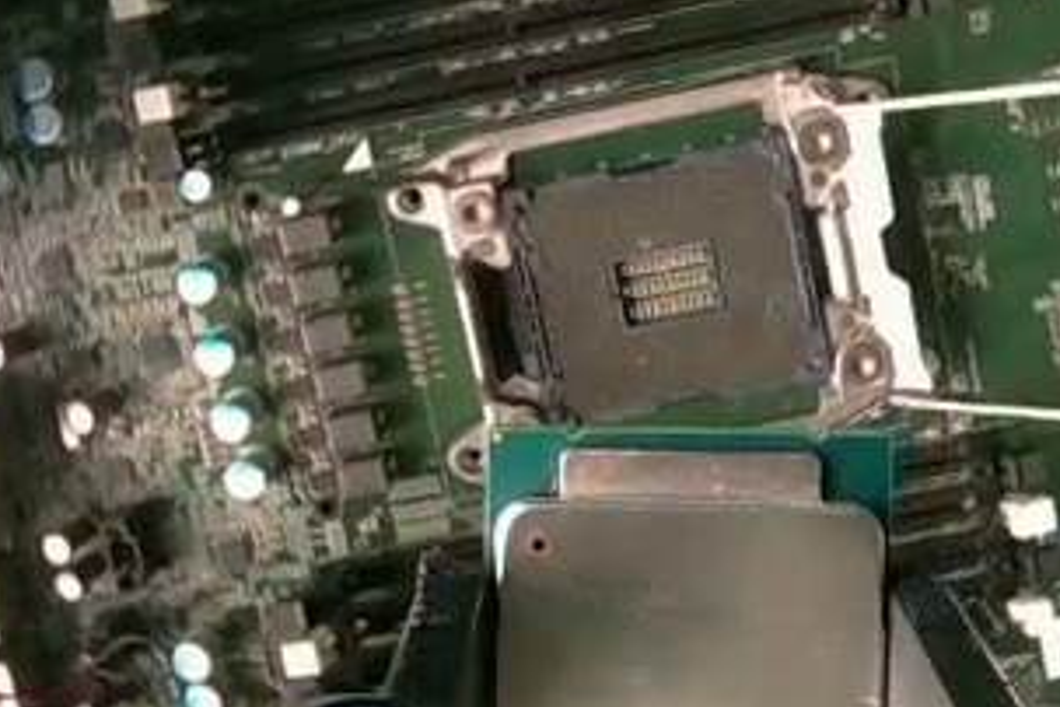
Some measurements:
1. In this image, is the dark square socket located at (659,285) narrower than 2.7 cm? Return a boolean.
False
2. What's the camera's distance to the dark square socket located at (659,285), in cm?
28.4 cm
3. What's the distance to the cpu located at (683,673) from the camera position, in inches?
5.9 in
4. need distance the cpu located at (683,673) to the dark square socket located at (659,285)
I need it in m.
0.137 m
